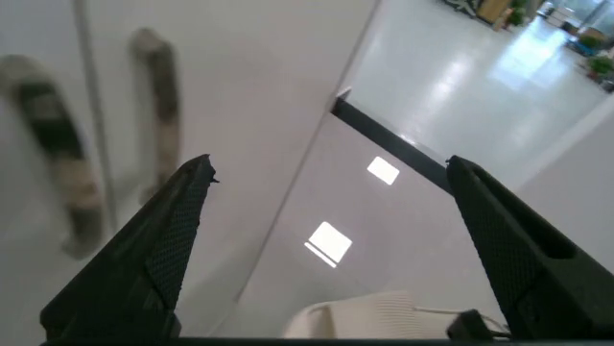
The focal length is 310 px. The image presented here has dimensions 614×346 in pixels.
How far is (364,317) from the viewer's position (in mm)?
257

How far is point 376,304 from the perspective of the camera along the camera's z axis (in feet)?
0.884
